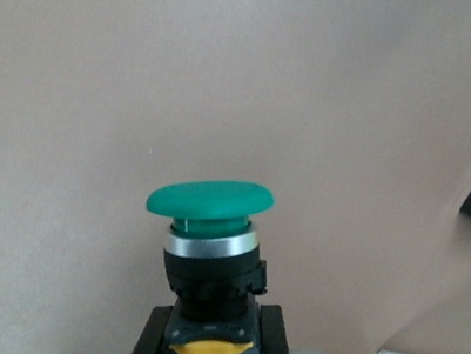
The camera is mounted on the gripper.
Q1. Give me the longest visible dimension of the round green cap @ x=202, y=208. Answer in millimetres.
A1. 34

